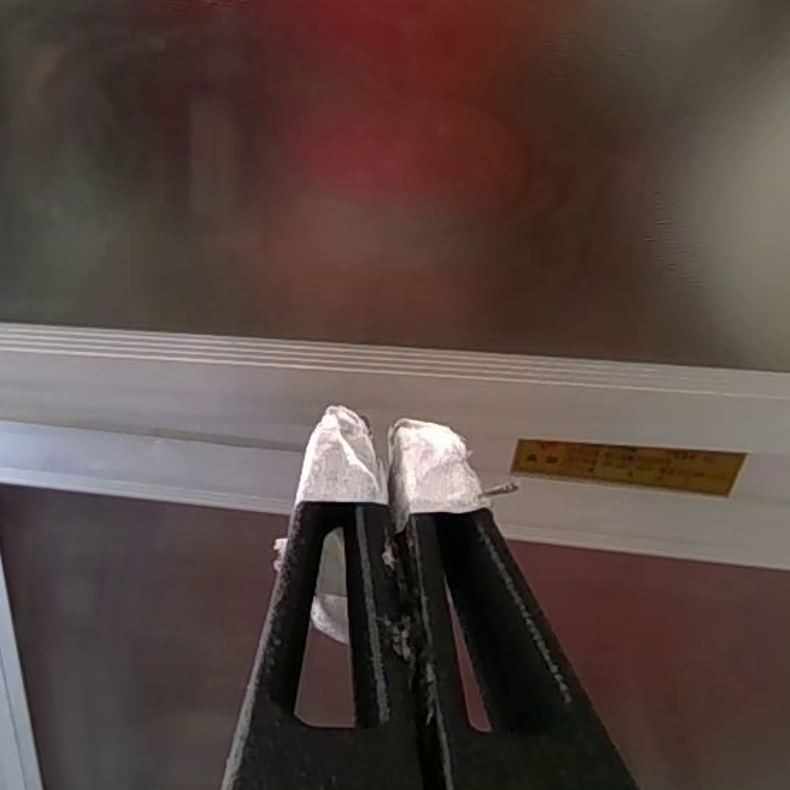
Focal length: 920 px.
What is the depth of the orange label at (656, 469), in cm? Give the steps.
Physical size: about 8.9 cm
Endpoints: (513, 460), (738, 475)
Size in pixels = sqrt((738 - 513)^2 + (475 - 460)^2) = 225 px
Distance = focal length * physical size / size in pixels = 920 * 8.9 / 225 = 36.4 cm
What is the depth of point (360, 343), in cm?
36.6
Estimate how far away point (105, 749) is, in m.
0.52
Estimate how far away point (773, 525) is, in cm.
37.3
